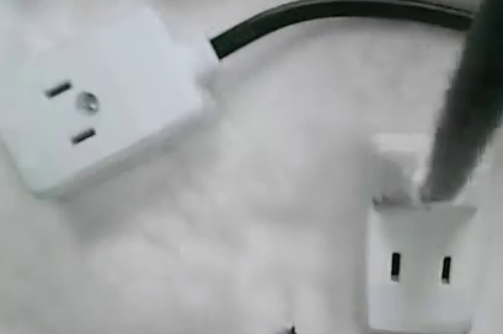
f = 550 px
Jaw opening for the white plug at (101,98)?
3.0 cm.

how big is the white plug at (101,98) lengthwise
5.7 cm.

